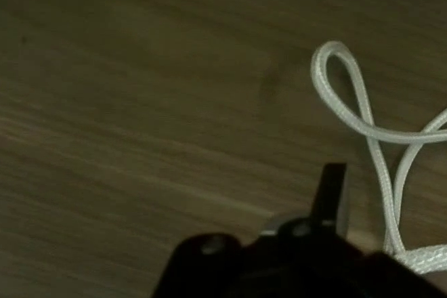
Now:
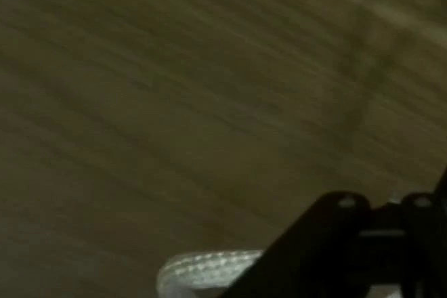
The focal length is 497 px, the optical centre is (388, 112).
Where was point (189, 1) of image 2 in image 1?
[155, 239]
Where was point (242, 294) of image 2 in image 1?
on the gripper
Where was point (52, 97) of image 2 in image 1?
out of view
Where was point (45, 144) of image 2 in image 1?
out of view
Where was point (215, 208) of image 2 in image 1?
out of view
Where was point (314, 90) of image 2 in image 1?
hidden
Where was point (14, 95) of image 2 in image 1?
out of view
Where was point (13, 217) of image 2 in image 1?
out of view
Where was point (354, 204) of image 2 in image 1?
on the gripper
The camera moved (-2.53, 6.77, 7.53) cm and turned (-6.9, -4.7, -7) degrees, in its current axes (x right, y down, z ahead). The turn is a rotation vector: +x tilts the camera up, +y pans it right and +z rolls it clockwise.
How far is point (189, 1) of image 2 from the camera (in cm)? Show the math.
In image 1: (155, 239)
Lens distortion: small
Without the rotation = (155, 239) rotated by (6.9, 4.7, 7) degrees = (198, 149)
Shift in y = 149 - 1 = 148 px
Pixels from centre = 149 - 112 = 37 px
Depth = (focal length · move down - pixels from centre · move ahead) / shift = (497 · 6.77 - 37 · 7.53) / 148 = (3364.69 - 278.61) / 148 = 3086.08 / 148 = 20.9 cm
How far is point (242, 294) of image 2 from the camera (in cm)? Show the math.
In image 1: it moves with the camera, so can't triangulate
Depth by eye ≈ 9.1 cm
